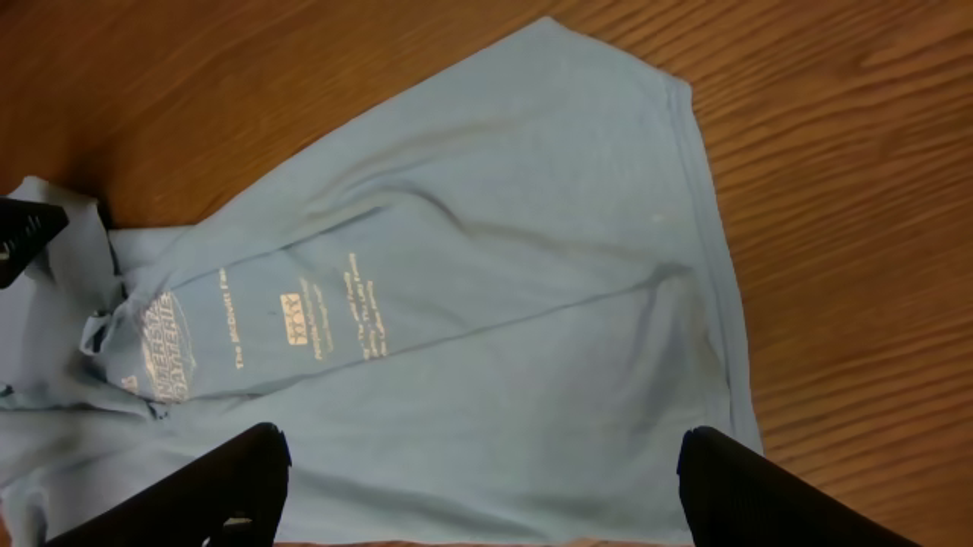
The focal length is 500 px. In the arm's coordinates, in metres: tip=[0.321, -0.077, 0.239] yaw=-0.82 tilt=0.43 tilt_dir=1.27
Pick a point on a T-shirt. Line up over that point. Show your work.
T-shirt: pixel (450, 301)
Going straight down, the gripper lands at: (565, 302)
Offset right in the picture ≈ -0.081 m
Offset up in the picture ≈ -0.002 m
Picture right, in the arm's axes = (cos(yaw), sin(yaw)) = (cos(-0.82), sin(-0.82)) = (0.682, -0.731)
Picture up, in the arm's axes = (-sin(yaw), cos(yaw)) = (0.731, 0.682)
Move = offset right · picture right + offset up · picture up = -0.081 · (0.682, -0.731) + (-0.002) · (0.731, 0.682) = (-0.057, 0.058) m
Goal = tip + move = (0.321, -0.077) + (-0.057, 0.058) = (0.264, -0.019) m
Length of the move = √((-0.057)² + 0.058²) = 0.081 m
Lined up already (within 0.02 m)? 0.081 ≥ 0.02, so no
